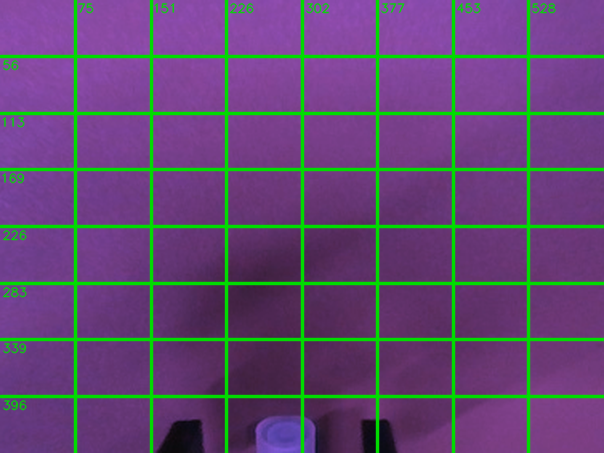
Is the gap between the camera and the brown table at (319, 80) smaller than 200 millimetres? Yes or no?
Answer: yes
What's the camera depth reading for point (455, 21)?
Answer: 135 millimetres
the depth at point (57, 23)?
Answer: 133 millimetres
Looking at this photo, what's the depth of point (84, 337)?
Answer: 156 millimetres
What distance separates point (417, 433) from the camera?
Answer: 168 millimetres
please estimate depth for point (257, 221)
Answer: 148 millimetres
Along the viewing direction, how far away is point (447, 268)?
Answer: 153 millimetres
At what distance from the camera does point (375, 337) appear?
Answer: 158 millimetres
